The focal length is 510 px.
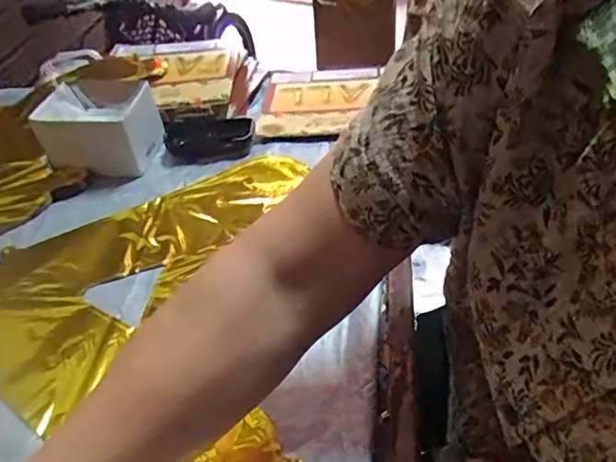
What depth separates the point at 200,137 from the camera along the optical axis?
26.00 inches

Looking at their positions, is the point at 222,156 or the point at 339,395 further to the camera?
the point at 222,156

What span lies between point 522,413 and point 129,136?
50.9 centimetres

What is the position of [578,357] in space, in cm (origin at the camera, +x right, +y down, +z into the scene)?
(13.1, 6.1, 24.8)

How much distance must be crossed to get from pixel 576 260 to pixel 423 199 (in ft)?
0.262

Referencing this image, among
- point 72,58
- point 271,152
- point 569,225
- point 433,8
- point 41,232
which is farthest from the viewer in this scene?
point 72,58

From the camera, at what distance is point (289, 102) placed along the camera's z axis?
2.287ft

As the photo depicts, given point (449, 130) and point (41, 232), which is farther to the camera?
point (41, 232)

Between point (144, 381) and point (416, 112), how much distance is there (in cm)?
20.2

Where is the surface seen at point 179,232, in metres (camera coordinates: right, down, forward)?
(-0.135, 0.001, 0.542)

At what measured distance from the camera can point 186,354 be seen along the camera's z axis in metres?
0.282

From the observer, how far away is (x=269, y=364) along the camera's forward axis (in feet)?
1.014

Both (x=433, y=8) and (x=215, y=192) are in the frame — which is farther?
(x=215, y=192)

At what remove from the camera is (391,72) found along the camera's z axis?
281 millimetres

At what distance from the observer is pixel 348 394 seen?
38.0 centimetres

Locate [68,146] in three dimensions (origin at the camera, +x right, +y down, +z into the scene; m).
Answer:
(-0.290, -0.102, 0.624)

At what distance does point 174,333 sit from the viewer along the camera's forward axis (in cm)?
28.5

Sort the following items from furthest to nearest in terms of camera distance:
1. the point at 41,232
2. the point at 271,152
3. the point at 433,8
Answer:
the point at 271,152, the point at 41,232, the point at 433,8

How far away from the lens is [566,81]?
226 mm

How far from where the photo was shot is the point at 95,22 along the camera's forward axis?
1.417m

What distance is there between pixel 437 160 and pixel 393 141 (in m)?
0.025

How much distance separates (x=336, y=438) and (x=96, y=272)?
0.952ft

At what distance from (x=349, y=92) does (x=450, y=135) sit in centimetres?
47.2
